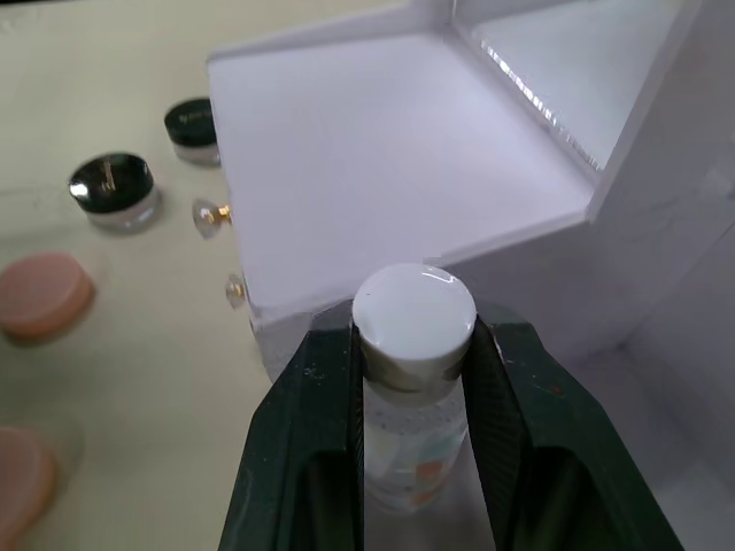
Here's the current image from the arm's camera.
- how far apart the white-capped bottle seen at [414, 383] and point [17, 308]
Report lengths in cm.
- 26.7cm
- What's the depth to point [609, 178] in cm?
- 12.4cm
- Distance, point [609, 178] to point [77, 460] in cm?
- 25.6cm
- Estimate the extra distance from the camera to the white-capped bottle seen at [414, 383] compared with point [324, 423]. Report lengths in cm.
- 2.2cm
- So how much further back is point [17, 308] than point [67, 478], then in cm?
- 4.2cm
